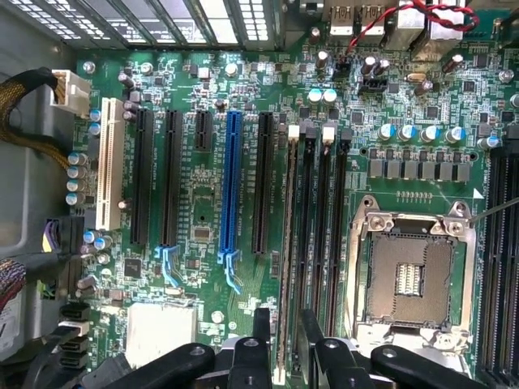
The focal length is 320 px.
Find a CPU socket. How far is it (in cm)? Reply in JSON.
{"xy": [410, 280], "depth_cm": 20.1}
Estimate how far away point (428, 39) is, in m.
0.17
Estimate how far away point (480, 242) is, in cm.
19.7
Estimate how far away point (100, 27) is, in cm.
19.2
